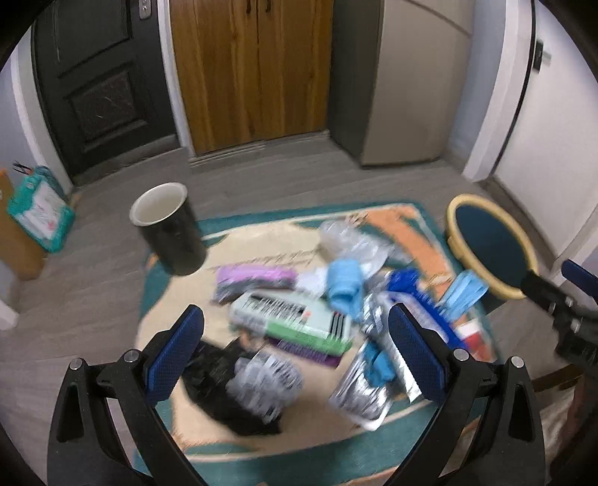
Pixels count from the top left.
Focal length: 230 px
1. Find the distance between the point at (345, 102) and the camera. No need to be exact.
It's about 81 cm away.
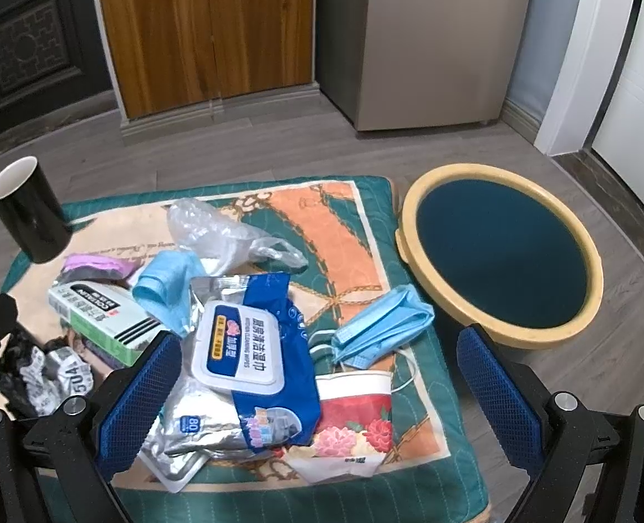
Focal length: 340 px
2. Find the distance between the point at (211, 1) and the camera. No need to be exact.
It's about 67 cm away.
